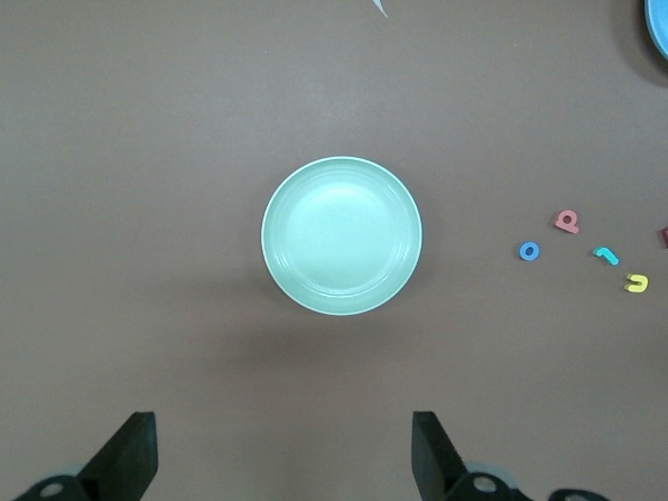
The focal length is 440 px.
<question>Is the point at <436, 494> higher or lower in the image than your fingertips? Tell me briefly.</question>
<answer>The point at <436, 494> is lower in the image.</answer>
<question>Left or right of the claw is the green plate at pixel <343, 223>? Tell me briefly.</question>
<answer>For the green plate at pixel <343, 223>, it's right.</answer>
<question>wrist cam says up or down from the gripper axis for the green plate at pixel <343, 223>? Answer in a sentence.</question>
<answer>It has to go up to point at the green plate at pixel <343, 223>.</answer>
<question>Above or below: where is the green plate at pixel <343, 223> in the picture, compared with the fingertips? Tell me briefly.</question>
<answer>In the picture, the green plate at pixel <343, 223> is above the fingertips.</answer>
